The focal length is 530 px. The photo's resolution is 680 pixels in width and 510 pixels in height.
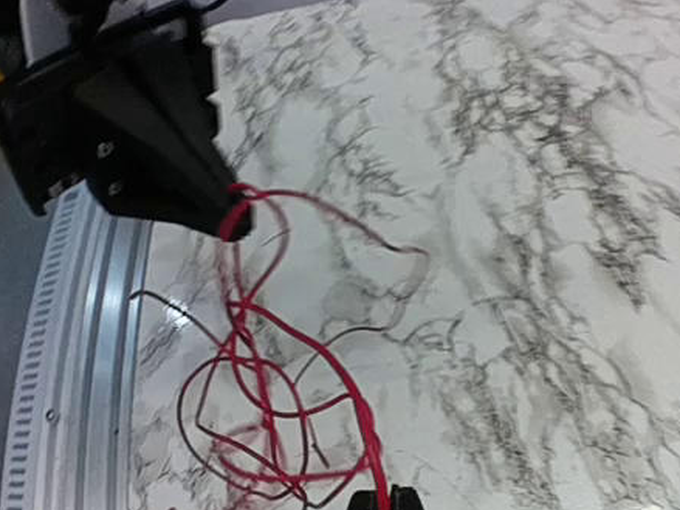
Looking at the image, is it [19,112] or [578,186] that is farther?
[578,186]

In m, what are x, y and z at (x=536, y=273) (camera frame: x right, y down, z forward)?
(0.147, 0.014, 0.382)

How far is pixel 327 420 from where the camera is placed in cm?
34.5

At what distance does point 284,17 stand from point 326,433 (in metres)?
0.562

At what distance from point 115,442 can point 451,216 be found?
1.043ft

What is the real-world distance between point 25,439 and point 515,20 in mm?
684

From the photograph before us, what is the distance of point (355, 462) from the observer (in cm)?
32.4

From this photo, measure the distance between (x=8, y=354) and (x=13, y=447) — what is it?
0.310 ft

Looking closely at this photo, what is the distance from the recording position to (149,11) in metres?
0.203

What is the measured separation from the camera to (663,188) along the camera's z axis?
0.406 metres

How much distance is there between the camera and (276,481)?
0.325 m

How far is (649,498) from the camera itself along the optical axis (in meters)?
0.270

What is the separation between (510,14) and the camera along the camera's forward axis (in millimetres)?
603

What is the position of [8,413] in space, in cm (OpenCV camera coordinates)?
(-28.8, 13.6, 39.0)

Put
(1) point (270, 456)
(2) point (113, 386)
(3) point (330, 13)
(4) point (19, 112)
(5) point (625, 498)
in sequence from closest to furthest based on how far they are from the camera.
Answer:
(4) point (19, 112) < (5) point (625, 498) < (1) point (270, 456) < (2) point (113, 386) < (3) point (330, 13)

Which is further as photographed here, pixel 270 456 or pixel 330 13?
pixel 330 13

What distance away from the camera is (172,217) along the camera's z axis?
0.651 feet

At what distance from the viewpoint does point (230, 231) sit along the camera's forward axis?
0.180 m

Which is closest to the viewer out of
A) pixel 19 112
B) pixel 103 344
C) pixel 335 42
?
pixel 19 112

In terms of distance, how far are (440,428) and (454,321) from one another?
8.0cm

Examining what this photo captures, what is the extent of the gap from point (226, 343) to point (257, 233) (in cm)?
10.5

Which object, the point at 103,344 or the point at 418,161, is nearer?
the point at 103,344

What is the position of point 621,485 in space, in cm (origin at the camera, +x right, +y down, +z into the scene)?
(17.3, 14.5, 27.9)
